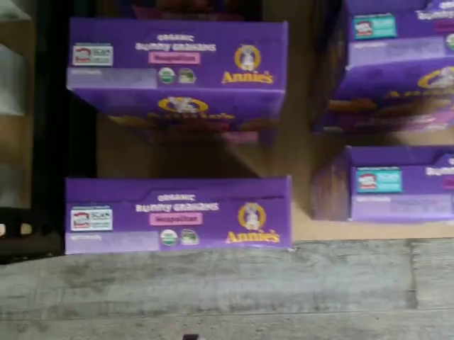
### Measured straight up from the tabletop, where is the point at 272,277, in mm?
It's 0 mm up.

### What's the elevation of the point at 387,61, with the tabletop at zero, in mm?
Its height is 272 mm.

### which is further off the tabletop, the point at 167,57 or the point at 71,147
It's the point at 167,57.

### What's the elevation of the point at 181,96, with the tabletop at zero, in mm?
Its height is 264 mm.

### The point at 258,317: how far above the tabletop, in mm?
It's 0 mm up.

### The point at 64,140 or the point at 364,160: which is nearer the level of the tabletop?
It's the point at 64,140.

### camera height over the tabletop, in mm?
The camera is at 528 mm.

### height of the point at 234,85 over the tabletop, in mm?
Its height is 275 mm.

